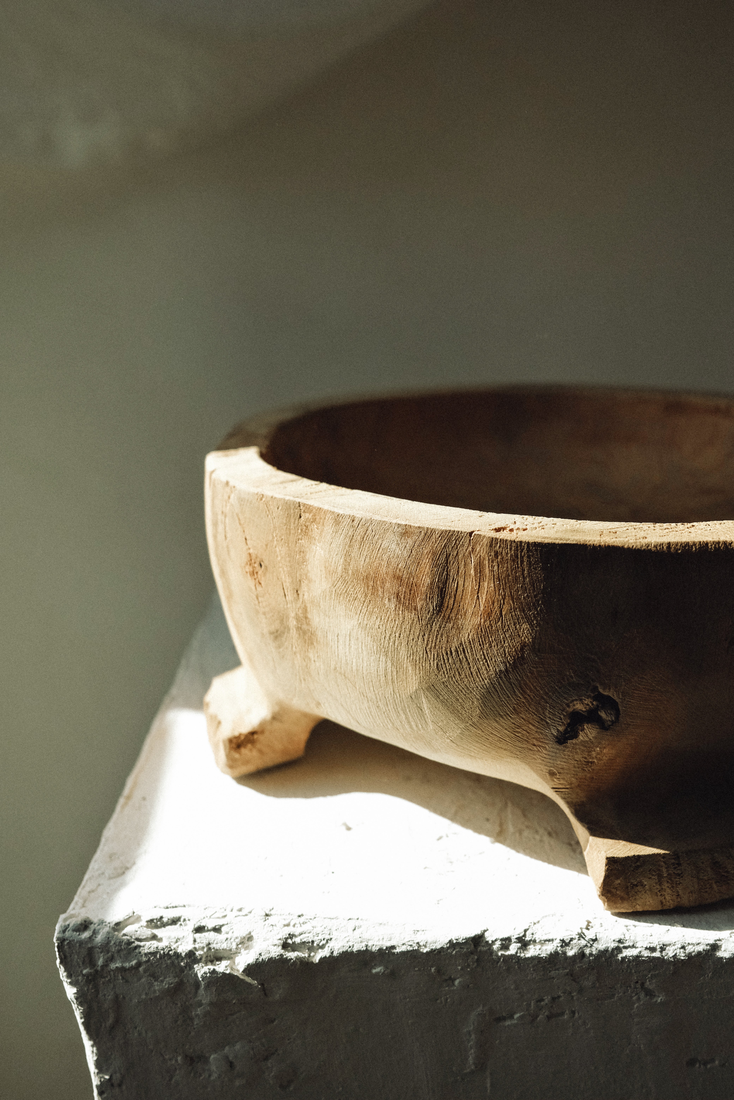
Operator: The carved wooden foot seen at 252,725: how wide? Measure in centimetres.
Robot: 4.3
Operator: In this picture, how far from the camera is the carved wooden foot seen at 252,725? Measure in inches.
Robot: 19.0
